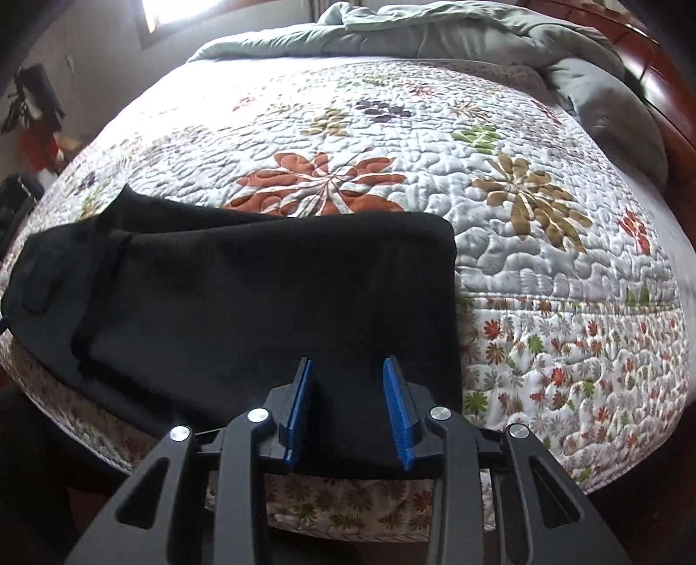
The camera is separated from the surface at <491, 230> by 18 centimeters.
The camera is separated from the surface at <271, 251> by 16 centimeters.
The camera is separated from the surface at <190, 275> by 17 centimeters.
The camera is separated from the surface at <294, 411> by 8 centimeters.
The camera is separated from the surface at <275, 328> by 15 centimeters.
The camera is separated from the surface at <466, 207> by 19 centimeters.
